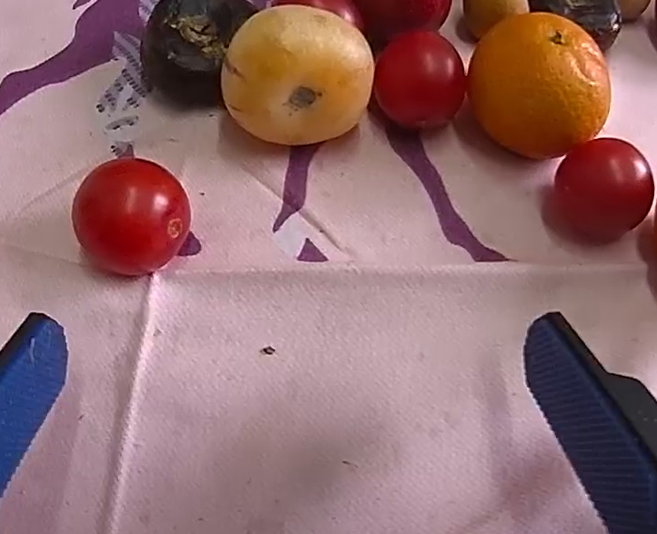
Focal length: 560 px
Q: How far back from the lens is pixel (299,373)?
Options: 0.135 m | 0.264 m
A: 0.135 m
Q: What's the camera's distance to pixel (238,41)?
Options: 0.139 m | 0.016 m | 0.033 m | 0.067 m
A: 0.139 m
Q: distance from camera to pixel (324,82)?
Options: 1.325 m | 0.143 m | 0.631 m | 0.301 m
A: 0.143 m
